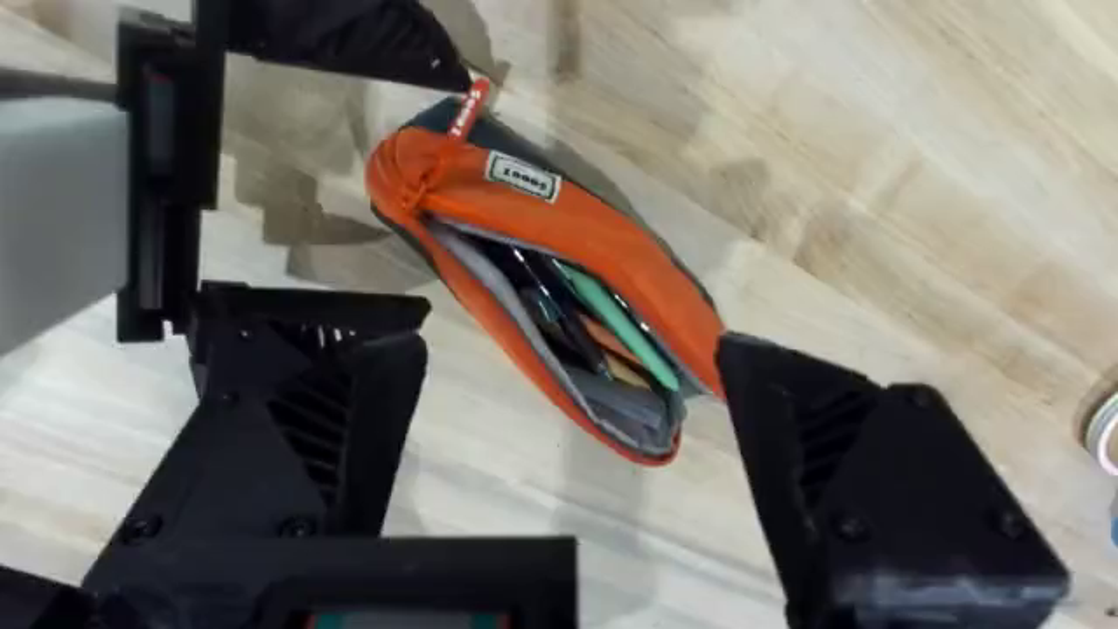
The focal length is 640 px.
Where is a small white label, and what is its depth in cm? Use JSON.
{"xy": [510, 172], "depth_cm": 31.0}
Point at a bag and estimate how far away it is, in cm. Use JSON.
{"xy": [572, 285], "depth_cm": 33.9}
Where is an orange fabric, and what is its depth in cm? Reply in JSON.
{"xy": [622, 255], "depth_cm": 30.7}
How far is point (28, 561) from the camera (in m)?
0.438
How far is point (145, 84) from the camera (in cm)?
18.0
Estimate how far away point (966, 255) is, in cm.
40.2
